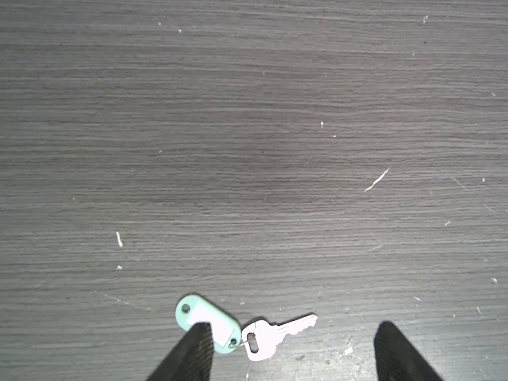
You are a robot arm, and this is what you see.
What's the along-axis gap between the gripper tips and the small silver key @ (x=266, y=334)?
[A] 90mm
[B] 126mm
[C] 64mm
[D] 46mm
C
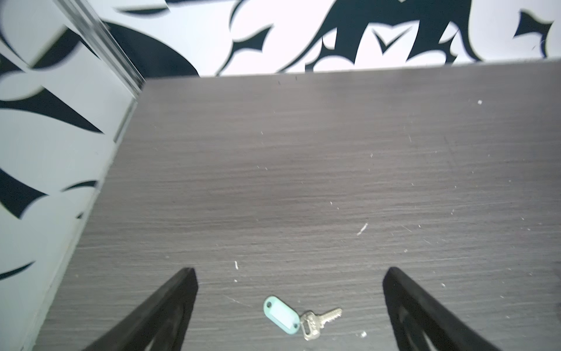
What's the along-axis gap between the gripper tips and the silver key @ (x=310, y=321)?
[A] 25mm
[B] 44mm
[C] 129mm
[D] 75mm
D
